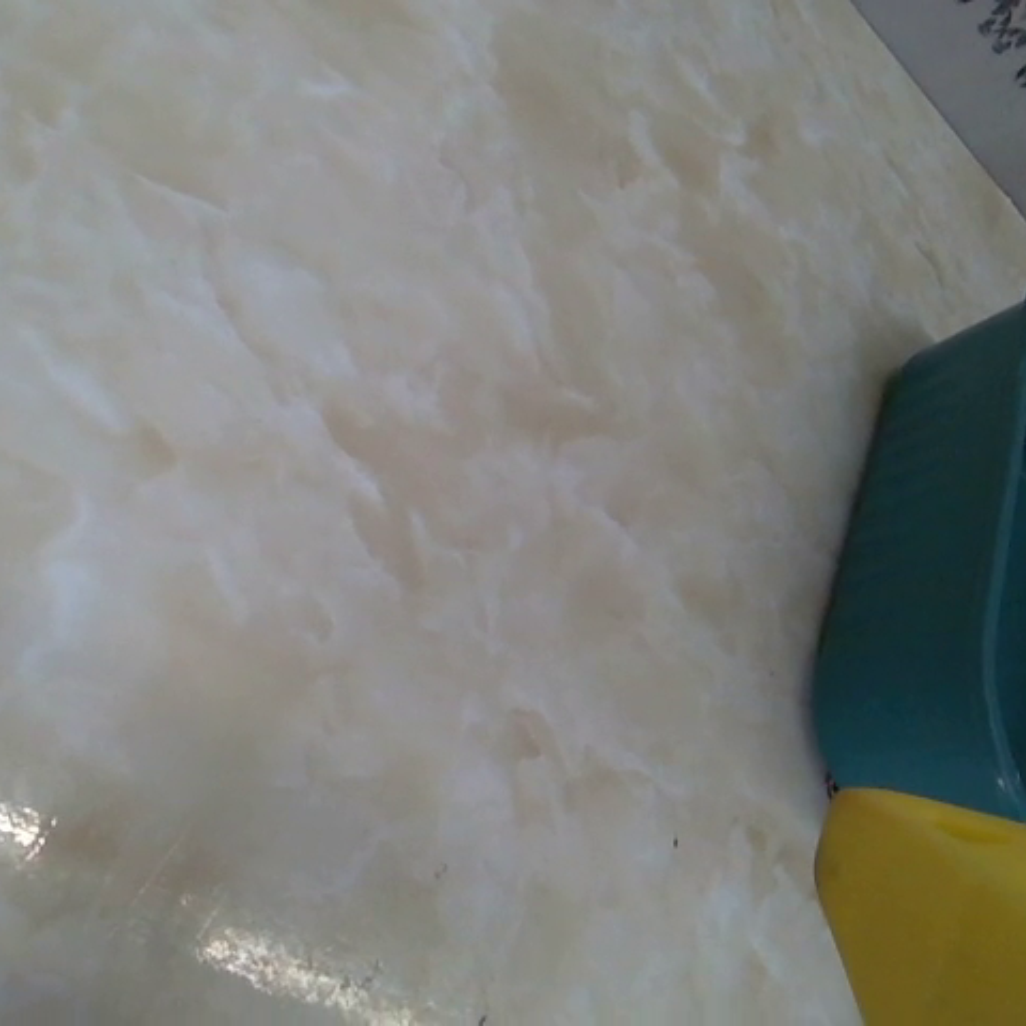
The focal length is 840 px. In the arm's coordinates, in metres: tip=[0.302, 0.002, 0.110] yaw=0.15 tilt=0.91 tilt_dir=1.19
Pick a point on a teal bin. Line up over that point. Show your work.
Teal bin: at (952, 682)
Going straight down, the gripper lands at: (143, 802)
Gap right in the picture ≈ 0.205 m
Gap up in the picture ≈ 0.032 m
Picture right, in the arm's axes = (cos(yaw), sin(yaw)) = (cos(0.15), sin(0.15)) = (0.989, 0.149)
Picture up, in the arm's axes = (-sin(yaw), cos(yaw)) = (-0.149, 0.989)
Move = gap right × picture right + gap up × picture up = 0.205 × (0.989, 0.149) + 0.032 × (-0.149, 0.989) = (0.198, 0.062) m
Goal = tip + move = (0.302, 0.002) + (0.198, 0.062) = (0.500, 0.064) m
Length of the move = √(0.198² + 0.062²) = 0.207 m
Lined up already (within 0.02 m)? 0.207 ≥ 0.02, so no
